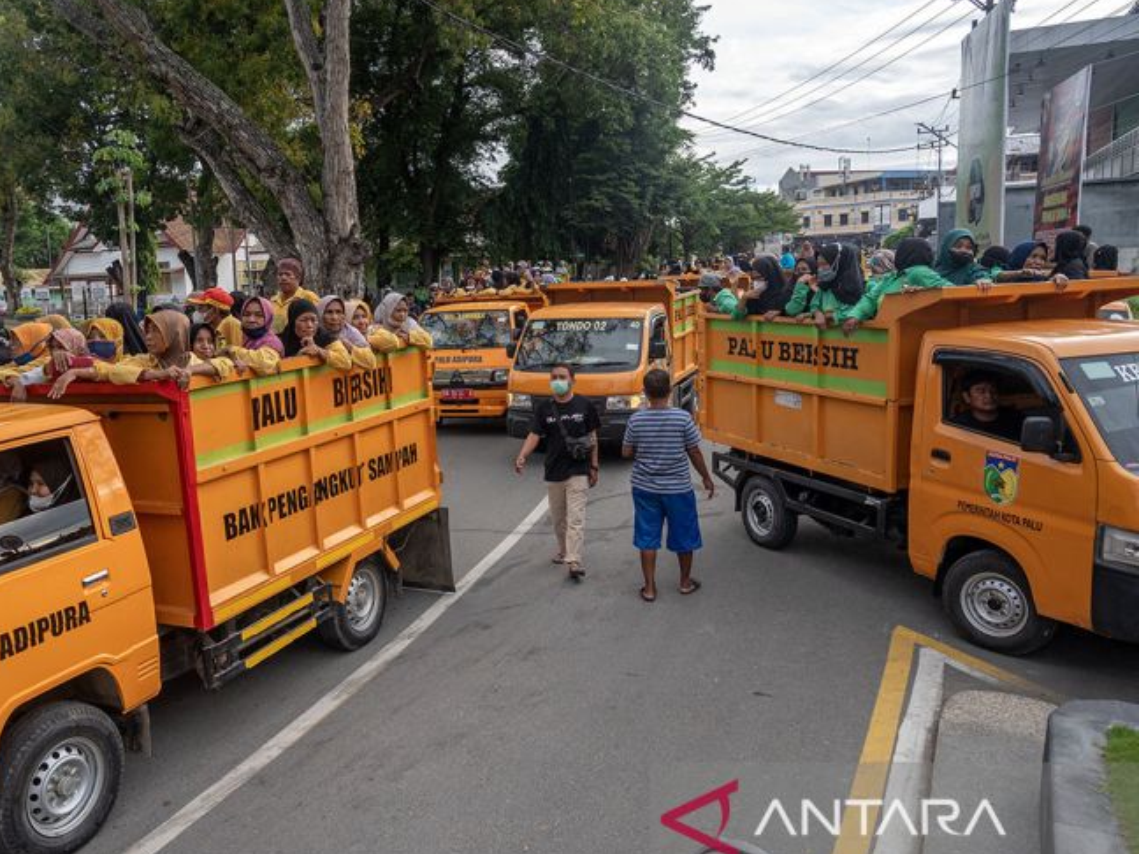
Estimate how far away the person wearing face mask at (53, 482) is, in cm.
440.6
